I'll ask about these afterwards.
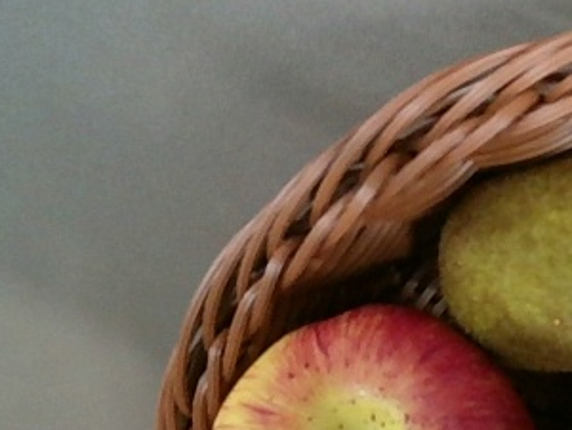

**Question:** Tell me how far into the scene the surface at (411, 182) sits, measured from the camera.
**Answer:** About 0.14 m.

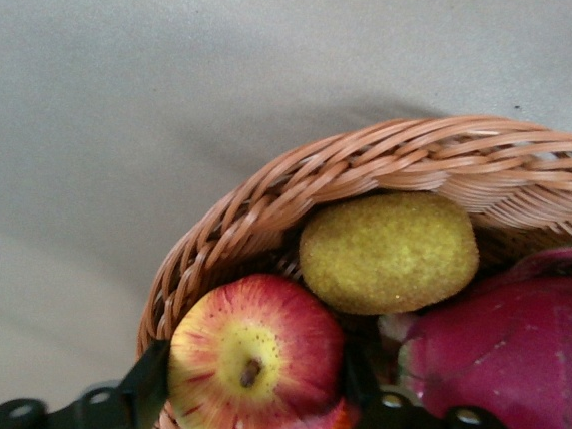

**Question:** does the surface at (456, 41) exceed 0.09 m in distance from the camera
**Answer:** Yes.

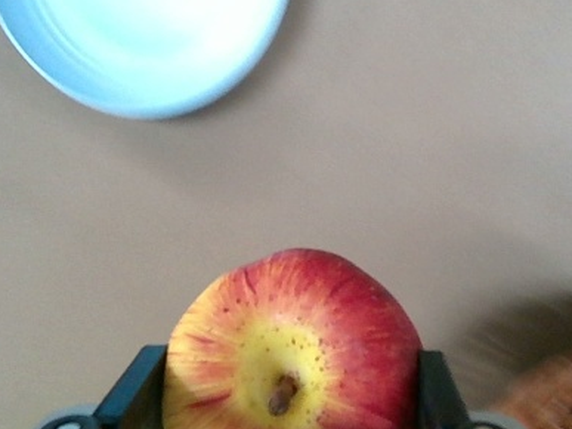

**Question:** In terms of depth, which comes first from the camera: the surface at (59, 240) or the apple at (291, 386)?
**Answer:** The apple at (291, 386).

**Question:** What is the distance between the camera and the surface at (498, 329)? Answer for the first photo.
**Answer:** About 0.15 m.

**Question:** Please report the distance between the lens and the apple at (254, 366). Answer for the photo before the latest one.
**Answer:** About 0.13 m.

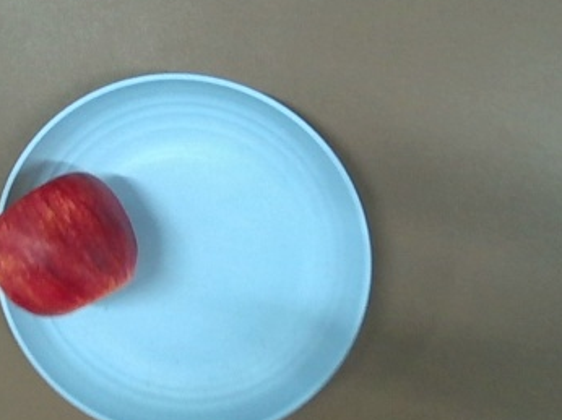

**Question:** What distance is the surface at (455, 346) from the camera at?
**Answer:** About 0.36 m.

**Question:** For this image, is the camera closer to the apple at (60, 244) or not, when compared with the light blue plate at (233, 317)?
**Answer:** Yes.

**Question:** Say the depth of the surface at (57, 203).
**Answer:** About 0.28 m.

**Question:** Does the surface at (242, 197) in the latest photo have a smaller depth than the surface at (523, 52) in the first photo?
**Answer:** No.

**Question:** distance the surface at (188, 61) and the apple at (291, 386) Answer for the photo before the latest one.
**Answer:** About 0.27 m.

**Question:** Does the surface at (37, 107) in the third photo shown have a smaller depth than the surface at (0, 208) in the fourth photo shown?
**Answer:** No.

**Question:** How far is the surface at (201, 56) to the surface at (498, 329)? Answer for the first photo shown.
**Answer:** About 0.12 m.

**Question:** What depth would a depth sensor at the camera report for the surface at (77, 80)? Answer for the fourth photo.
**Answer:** About 0.33 m.

